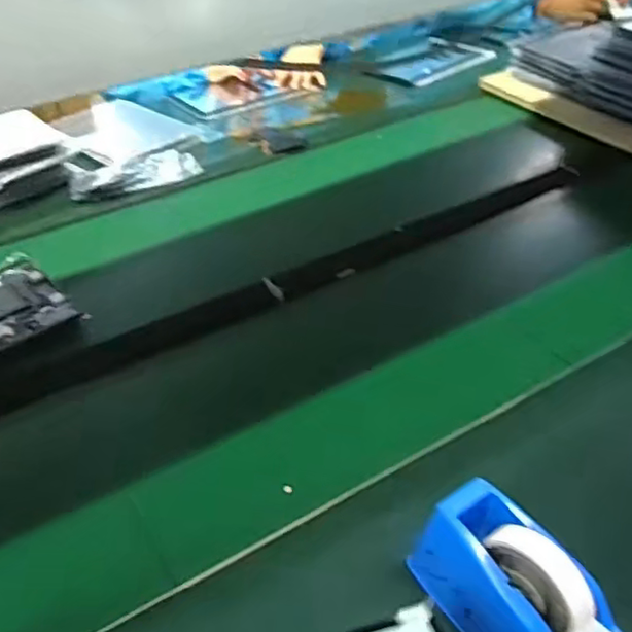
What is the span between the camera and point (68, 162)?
3.779 feet

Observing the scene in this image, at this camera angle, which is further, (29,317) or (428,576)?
(29,317)

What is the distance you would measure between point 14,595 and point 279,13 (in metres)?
0.533

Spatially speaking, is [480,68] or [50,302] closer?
[50,302]

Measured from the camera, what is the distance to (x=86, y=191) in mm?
1058

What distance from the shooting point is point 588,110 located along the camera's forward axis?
1.284 meters

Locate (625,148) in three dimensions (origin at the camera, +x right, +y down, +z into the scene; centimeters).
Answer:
(54.8, -28.8, 122.7)

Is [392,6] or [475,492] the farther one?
[475,492]

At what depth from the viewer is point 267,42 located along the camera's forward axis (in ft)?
1.069

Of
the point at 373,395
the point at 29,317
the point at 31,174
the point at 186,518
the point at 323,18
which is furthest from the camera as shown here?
the point at 31,174

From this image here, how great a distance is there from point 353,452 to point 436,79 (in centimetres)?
104.1

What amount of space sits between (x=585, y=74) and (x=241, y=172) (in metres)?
0.663

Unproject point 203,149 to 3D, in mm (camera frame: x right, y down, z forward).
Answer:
(-198, -283, 1186)

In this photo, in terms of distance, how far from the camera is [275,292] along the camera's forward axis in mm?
876

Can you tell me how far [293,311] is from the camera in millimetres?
925

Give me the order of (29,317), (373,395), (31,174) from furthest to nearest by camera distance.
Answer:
(31,174), (29,317), (373,395)

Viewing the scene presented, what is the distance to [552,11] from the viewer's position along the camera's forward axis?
1743 millimetres

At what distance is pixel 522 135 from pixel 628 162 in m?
0.190

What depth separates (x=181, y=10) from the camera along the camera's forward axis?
29.8cm

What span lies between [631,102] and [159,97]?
3.029ft

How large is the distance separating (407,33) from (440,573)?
4.928 feet

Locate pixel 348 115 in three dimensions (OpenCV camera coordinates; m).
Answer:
(0.062, -0.383, 1.347)

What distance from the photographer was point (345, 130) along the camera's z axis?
1.277m
